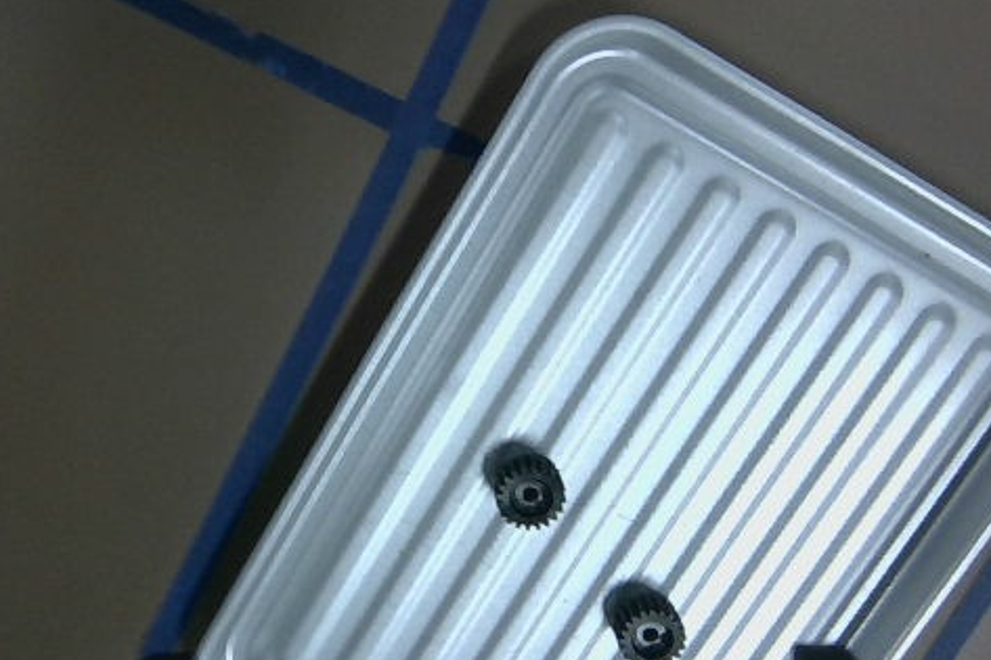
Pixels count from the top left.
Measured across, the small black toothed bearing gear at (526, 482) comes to 2.1 cm.
